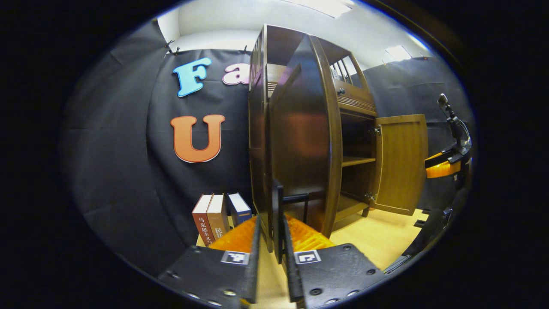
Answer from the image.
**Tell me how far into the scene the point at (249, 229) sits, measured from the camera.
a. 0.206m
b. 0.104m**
b.

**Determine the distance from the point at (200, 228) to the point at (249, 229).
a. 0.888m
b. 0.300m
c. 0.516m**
b.

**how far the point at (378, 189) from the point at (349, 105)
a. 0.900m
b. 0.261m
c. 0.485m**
c.

